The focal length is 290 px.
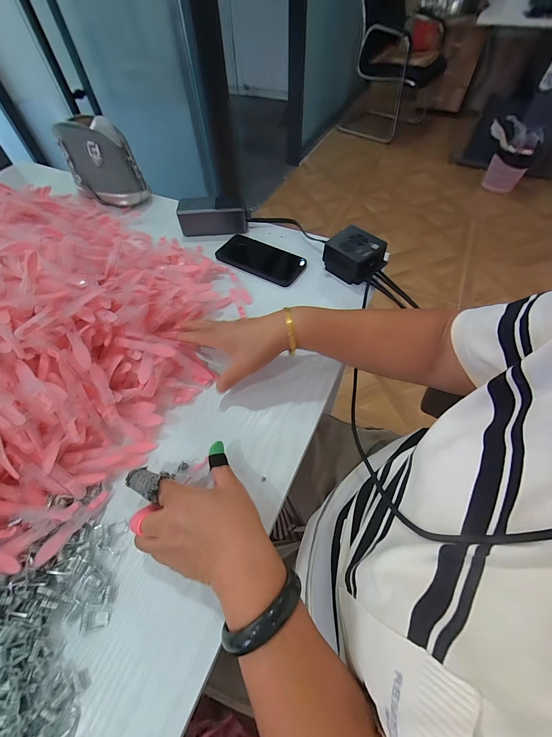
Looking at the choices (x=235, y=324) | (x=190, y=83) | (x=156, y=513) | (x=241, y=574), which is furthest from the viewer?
(x=190, y=83)

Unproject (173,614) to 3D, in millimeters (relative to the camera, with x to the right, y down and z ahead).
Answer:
(-93, 223, 265)

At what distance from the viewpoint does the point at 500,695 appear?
13.3cm

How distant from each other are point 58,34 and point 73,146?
4.331 ft

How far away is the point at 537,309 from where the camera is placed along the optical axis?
0.23m

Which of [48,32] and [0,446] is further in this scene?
[48,32]

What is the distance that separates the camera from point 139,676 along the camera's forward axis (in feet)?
0.81

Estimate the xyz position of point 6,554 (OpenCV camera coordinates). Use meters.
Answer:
(-0.243, 0.167, 0.264)

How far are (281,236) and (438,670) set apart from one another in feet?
1.97

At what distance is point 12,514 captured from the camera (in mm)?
279

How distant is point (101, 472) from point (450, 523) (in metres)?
0.34

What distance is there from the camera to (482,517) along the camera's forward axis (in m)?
0.20

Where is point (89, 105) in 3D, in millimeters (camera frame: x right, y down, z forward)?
(-953, -1344, 1501)

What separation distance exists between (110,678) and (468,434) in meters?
0.36

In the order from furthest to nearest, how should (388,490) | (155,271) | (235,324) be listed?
(155,271) → (235,324) → (388,490)

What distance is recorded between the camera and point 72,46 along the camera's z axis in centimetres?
131.3

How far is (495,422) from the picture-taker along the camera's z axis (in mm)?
221

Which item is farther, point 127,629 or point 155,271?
point 155,271

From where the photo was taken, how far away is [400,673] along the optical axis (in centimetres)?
16.8

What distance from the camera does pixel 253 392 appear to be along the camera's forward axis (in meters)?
0.39

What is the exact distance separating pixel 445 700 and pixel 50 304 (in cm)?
46.1

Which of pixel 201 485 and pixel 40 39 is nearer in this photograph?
pixel 201 485

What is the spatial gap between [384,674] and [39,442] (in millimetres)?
353
